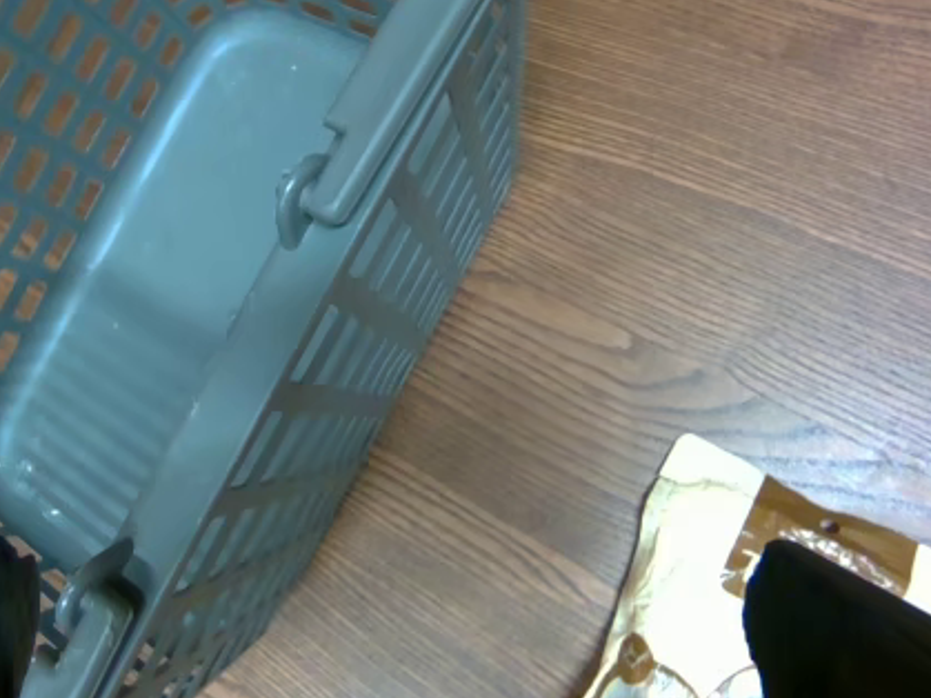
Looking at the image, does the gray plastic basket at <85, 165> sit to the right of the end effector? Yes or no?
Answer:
no
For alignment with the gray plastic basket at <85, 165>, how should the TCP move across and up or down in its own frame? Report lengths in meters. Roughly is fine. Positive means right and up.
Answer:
(-0.17, -0.03)
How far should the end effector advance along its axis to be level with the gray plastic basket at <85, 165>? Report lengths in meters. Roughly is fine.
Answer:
0.36
